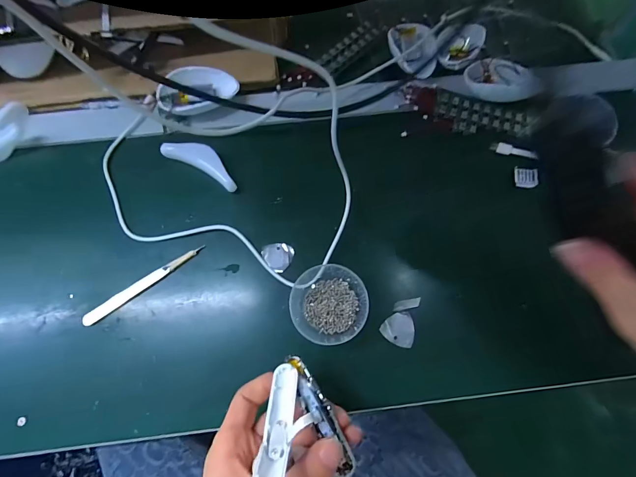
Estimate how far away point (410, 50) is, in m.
0.382
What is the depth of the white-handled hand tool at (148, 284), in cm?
32.4
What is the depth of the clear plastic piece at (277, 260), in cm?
33.3
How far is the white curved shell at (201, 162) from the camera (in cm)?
34.7
